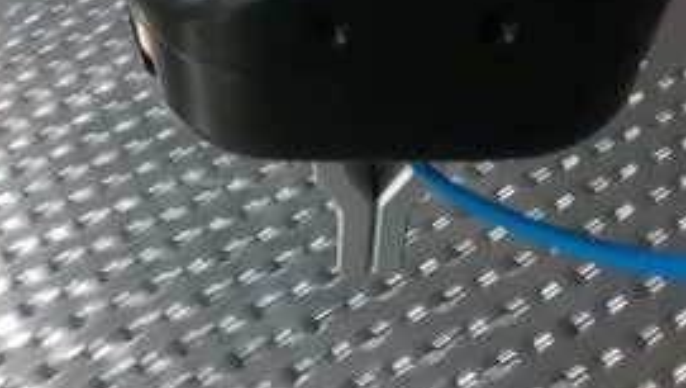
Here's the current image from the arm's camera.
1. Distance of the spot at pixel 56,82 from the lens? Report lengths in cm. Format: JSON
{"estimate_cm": 34.7}
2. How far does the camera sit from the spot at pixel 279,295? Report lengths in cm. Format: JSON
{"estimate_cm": 26.2}
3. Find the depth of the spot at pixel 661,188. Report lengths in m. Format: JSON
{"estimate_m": 0.279}
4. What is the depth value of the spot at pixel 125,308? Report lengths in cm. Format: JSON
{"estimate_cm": 26.4}
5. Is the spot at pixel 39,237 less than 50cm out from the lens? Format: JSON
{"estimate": true}
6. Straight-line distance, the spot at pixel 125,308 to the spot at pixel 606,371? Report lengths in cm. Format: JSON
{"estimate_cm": 15.9}
